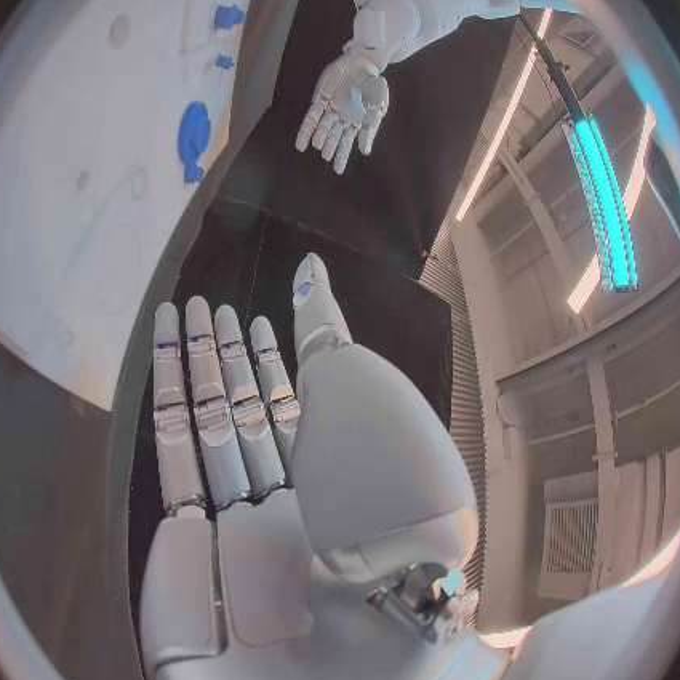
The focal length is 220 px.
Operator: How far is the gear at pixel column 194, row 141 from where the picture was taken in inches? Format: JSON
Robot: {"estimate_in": 6.8}
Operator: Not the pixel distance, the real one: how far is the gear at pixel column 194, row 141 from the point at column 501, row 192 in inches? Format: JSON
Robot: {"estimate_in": 123.5}
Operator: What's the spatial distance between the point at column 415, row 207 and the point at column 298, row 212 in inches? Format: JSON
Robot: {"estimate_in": 24.7}
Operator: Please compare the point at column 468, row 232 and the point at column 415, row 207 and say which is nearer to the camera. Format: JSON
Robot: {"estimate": "point at column 415, row 207"}
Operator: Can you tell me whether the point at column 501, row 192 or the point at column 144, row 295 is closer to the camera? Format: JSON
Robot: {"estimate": "point at column 144, row 295"}
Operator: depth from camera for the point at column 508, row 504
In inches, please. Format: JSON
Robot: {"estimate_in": 48.4}
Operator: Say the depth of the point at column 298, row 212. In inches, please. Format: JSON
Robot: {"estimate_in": 37.0}
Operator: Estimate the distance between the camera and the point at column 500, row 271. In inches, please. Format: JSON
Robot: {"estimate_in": 90.7}
